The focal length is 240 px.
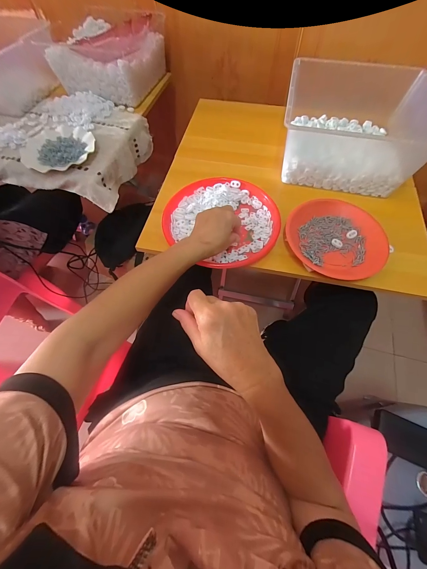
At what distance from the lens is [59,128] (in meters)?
0.654

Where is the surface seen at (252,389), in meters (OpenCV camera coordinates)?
(0.041, 0.110, 0.253)

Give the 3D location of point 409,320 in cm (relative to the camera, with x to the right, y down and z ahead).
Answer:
(71.5, 13.3, 88.0)

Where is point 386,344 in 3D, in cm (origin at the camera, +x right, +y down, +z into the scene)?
(62.8, 21.7, 87.2)

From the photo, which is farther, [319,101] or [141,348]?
[319,101]

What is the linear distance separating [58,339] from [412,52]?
1.070m

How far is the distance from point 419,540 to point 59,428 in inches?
24.67

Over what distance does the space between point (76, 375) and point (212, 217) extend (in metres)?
0.305

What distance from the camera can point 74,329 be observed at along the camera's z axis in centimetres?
25.5

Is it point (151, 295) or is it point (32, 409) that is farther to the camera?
point (151, 295)

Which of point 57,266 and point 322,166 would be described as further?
point 57,266

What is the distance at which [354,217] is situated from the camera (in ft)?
1.667

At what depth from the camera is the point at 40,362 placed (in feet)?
0.745

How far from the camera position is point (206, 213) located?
43.1 cm

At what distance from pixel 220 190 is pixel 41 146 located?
48.0 cm

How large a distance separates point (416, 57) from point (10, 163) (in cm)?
111.4

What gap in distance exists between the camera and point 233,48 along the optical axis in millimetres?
740

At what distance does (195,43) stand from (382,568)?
116.4 cm

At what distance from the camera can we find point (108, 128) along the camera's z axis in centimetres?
65.6

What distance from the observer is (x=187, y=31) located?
72.8 cm

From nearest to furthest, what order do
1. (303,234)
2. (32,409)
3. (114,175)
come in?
(32,409) → (303,234) → (114,175)

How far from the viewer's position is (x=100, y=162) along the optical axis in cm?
61.1

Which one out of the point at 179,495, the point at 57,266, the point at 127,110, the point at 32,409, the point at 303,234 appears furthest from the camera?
the point at 57,266
